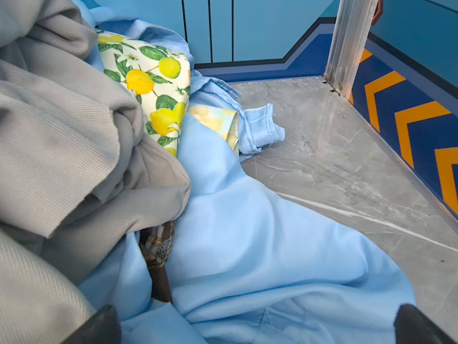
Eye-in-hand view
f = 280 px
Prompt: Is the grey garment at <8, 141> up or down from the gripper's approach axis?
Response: up

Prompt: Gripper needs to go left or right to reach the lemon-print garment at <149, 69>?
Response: left

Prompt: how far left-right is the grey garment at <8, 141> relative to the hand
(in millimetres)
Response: left by 104 mm

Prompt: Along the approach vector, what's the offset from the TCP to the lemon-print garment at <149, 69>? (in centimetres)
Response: around 19.3 cm

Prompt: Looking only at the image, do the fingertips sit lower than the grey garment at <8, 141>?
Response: yes

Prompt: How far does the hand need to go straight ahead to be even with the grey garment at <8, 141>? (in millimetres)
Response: around 48 mm

